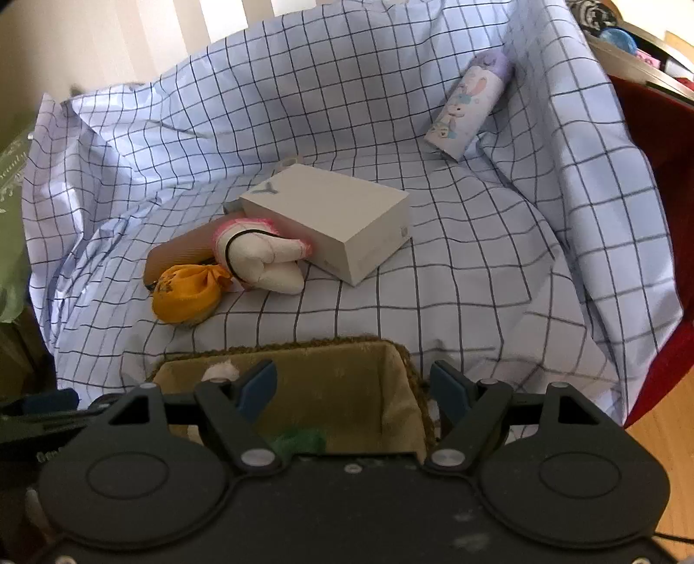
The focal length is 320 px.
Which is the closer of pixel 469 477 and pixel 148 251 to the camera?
pixel 469 477

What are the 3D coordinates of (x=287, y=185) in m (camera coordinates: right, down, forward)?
(-0.078, -0.113, 0.348)

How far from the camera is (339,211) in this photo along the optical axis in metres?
0.287

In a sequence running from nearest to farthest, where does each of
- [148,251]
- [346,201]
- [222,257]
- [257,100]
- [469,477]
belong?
[469,477], [222,257], [346,201], [148,251], [257,100]

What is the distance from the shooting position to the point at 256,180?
0.496m

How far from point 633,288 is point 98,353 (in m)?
0.558

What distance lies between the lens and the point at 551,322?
0.212 meters

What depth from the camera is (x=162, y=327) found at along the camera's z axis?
29.5 cm

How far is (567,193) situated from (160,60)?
0.692 m

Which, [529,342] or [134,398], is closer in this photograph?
[134,398]

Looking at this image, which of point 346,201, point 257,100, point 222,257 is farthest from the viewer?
point 257,100

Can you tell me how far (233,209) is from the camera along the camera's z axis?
1.341ft

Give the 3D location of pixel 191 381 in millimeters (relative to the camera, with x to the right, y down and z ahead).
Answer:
(-150, 87, 259)

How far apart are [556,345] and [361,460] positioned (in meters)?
0.212

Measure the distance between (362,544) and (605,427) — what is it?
0.061 metres

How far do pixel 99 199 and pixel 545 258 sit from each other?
689 mm

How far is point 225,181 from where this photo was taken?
1.675 feet

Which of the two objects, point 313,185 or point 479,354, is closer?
point 479,354

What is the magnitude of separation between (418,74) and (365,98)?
0.097 meters

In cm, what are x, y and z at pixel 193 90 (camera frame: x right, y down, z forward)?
(-27.7, -33.1, 42.6)

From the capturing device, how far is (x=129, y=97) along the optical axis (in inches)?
16.90

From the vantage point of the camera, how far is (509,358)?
0.216 m

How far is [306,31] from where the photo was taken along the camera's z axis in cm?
39.3
